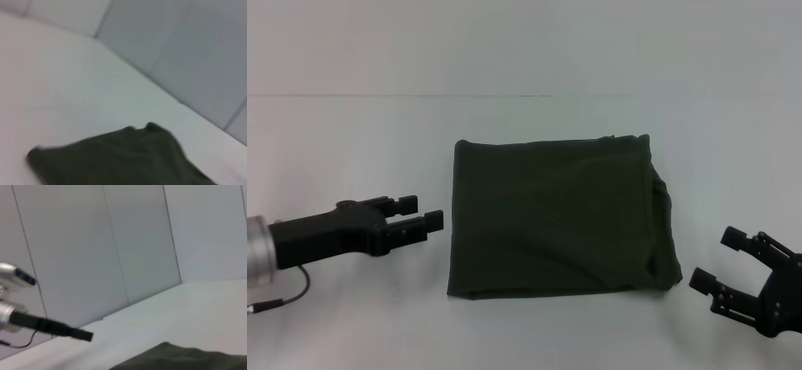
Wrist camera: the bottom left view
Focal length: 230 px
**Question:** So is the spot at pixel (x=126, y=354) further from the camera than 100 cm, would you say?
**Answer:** No.

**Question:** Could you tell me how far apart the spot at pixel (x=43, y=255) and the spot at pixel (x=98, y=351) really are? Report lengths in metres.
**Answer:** 0.428 m.

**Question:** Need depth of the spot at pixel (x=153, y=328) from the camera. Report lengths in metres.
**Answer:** 0.718 m.

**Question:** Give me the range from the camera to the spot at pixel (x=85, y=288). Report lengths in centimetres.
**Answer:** 96.9 cm.

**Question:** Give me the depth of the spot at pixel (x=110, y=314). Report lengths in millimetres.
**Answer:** 1030 mm.

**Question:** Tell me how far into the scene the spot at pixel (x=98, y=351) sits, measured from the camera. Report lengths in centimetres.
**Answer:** 64.4 cm.

